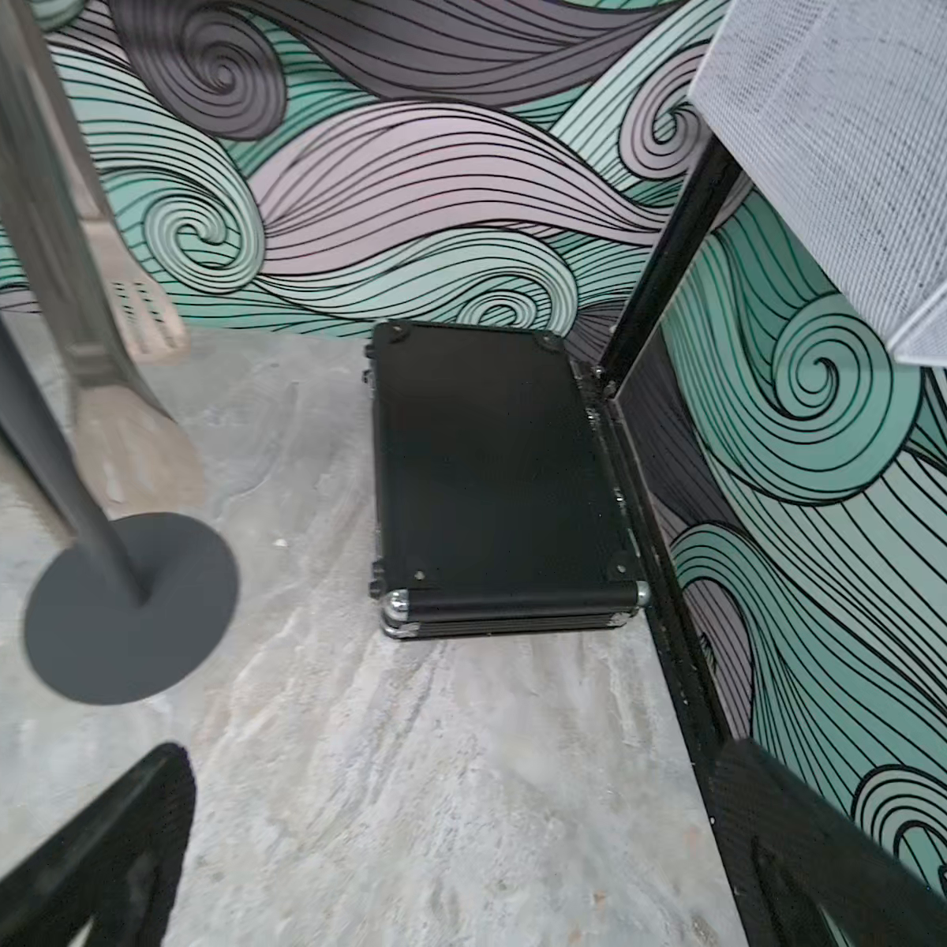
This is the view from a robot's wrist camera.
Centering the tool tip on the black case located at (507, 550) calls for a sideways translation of 0.047 m right.
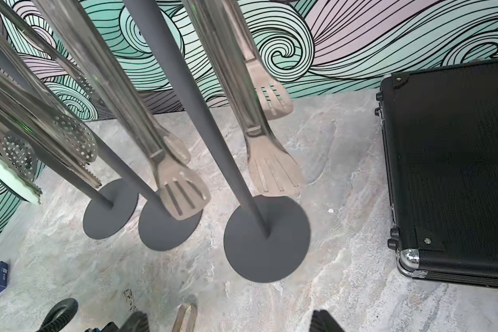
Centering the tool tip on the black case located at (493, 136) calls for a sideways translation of 0.343 m right.
